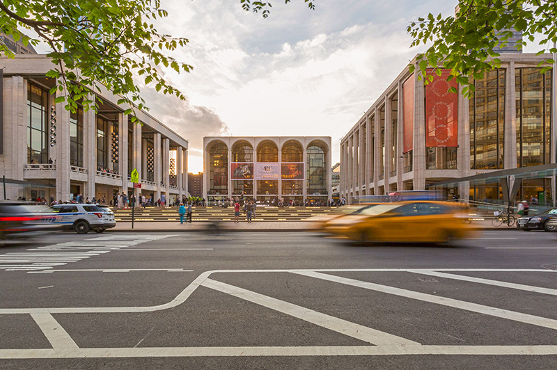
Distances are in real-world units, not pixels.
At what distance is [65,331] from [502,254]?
32.4ft

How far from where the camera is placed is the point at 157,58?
6.16 metres

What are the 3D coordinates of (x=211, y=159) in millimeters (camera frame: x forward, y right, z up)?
(76875, -18471, 6987)

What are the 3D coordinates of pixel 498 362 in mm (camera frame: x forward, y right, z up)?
(2553, 2012, -1624)

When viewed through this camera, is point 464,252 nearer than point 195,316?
No

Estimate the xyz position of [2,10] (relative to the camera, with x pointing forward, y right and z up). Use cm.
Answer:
(592, -584, 369)

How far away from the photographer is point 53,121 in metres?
32.2

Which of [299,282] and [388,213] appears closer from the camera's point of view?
[299,282]

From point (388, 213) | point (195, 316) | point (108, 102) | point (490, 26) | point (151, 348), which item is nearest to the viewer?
point (151, 348)

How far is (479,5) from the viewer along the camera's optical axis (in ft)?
19.9

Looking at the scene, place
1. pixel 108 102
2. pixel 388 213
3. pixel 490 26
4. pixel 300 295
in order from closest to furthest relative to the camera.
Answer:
pixel 300 295
pixel 490 26
pixel 388 213
pixel 108 102

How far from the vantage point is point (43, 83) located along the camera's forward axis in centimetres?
3347

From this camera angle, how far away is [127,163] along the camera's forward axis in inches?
1699

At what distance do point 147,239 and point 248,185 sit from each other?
61.6 meters

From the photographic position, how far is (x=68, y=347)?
2.87 meters

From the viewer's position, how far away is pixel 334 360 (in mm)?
2590

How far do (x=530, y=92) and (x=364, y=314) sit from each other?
45.0m

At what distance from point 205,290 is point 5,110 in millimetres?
39062

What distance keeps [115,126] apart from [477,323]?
52.8 metres

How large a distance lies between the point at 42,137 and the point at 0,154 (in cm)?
510

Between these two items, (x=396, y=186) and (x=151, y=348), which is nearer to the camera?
(x=151, y=348)

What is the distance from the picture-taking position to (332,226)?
9805mm

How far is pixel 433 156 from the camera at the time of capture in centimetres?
3519
